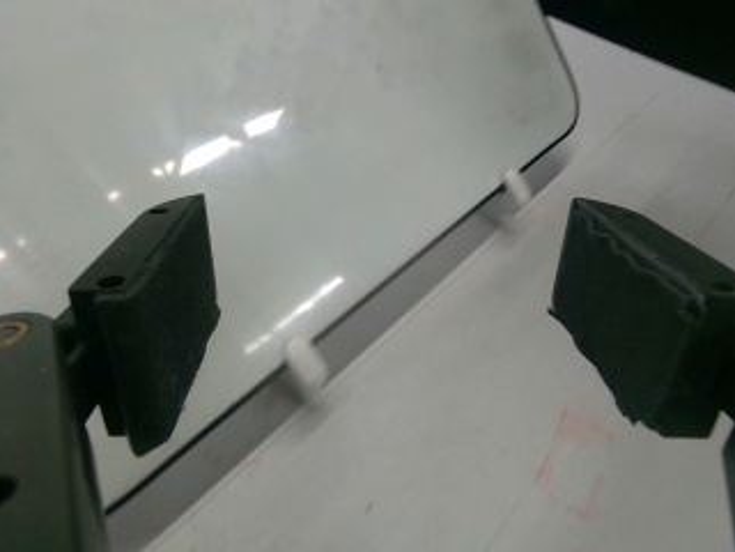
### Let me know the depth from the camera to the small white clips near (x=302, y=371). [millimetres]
206 mm

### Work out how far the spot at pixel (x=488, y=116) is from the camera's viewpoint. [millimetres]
297 mm

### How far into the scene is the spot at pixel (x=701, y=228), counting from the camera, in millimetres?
344 mm

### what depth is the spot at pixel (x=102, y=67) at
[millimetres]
179 mm

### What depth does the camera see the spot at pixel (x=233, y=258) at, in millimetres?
200 mm

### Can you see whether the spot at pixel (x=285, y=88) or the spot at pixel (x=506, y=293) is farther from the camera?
The spot at pixel (x=506, y=293)

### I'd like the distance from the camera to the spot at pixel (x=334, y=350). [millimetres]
250 mm

